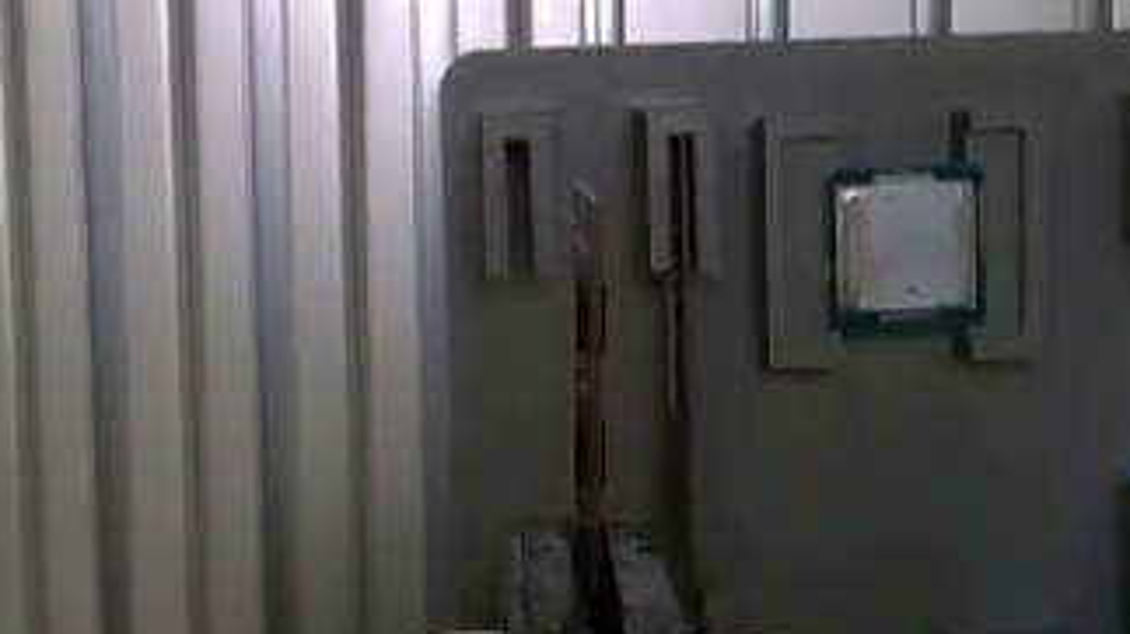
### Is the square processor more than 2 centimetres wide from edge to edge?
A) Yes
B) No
A)

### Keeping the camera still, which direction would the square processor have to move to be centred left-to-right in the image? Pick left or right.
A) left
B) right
A)

